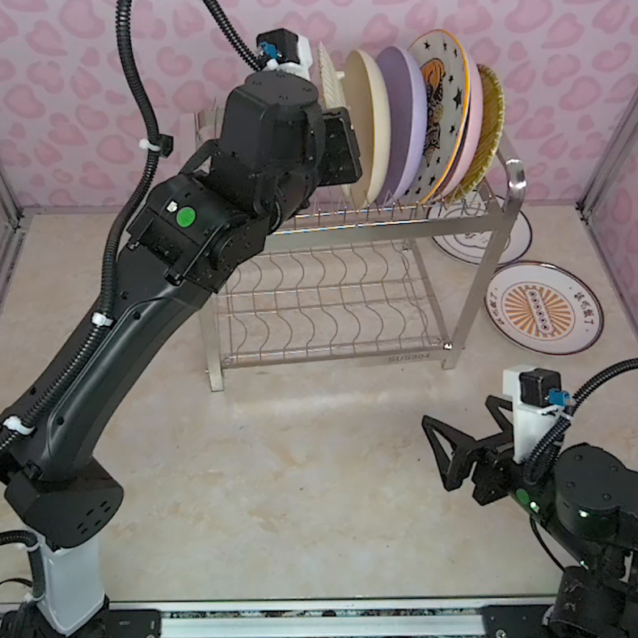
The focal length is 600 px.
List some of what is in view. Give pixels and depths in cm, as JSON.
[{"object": "white star cartoon plate", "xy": [442, 52], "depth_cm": 72.9}, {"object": "yellow woven plate", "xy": [498, 99], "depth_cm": 70.1}, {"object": "pink bear plate", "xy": [475, 131], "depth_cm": 67.7}]
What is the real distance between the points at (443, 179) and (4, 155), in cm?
86.1
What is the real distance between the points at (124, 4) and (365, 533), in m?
0.73
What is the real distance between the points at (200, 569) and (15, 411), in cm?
48.3
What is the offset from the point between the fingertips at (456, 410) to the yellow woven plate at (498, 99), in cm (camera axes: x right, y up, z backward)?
4.8, 36.1, 0.3
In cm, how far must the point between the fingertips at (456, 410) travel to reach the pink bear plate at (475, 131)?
32.0
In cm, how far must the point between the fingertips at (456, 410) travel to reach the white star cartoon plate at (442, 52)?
42.6
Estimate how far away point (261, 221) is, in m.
0.45
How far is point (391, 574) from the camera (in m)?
0.80
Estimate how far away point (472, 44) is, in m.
1.00
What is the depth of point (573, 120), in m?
1.11
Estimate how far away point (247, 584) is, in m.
0.80
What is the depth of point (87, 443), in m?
0.46
